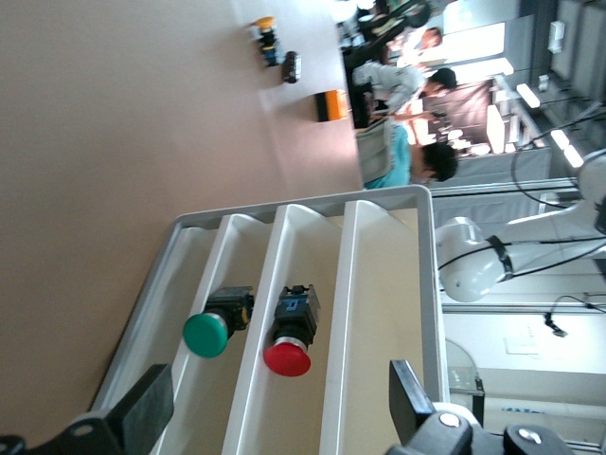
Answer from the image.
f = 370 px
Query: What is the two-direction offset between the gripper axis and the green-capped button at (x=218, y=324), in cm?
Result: left by 6.0 centimetres, down by 2.3 centimetres
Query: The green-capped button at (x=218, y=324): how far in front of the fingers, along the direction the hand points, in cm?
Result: 12.6 centimetres
